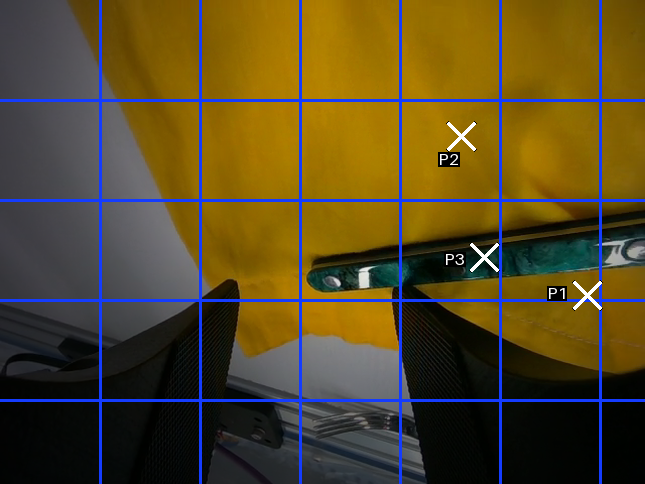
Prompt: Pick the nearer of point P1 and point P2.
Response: Point P2.

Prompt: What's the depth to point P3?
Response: 117mm.

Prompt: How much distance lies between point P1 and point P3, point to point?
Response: 34mm.

